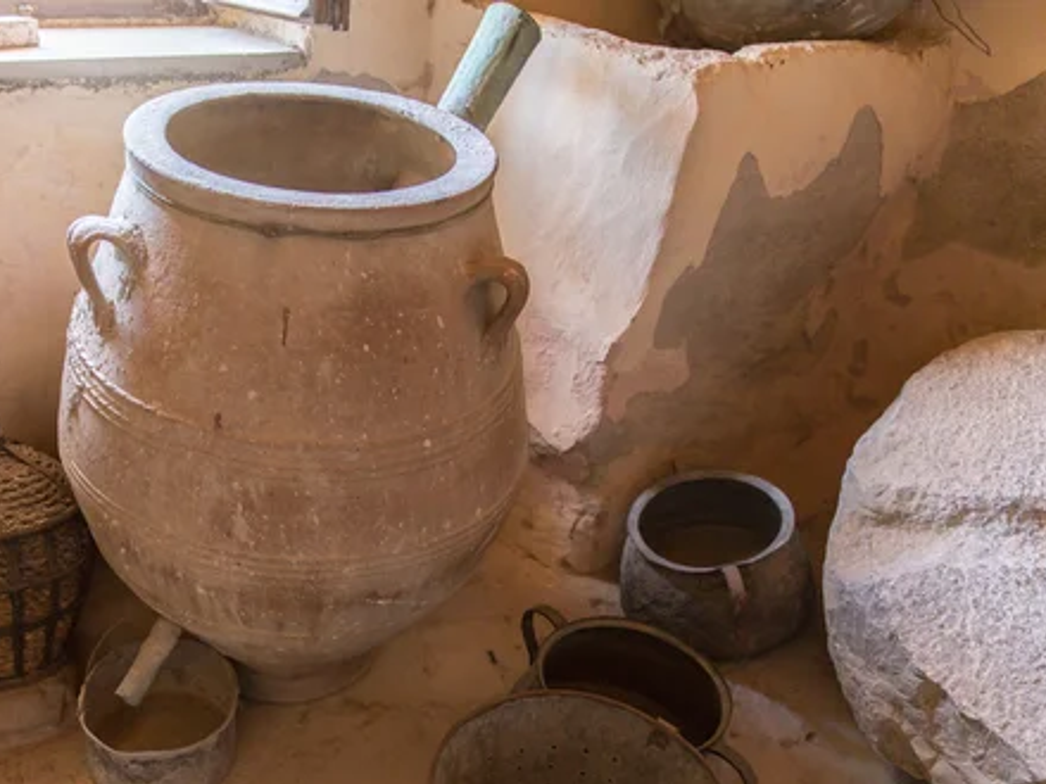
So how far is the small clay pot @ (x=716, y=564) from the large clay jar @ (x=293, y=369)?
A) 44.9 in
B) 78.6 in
A) 44.9 in
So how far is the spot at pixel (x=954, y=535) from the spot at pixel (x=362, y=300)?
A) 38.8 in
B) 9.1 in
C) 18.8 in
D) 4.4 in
A) 38.8 in
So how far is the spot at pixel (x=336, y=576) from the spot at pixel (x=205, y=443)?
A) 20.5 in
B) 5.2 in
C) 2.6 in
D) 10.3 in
D) 10.3 in
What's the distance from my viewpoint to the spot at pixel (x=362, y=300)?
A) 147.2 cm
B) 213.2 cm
B) 213.2 cm
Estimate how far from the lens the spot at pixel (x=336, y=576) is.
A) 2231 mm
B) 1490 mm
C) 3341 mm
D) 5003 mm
A) 2231 mm
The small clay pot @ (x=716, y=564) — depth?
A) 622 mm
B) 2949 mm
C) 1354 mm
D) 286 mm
B) 2949 mm
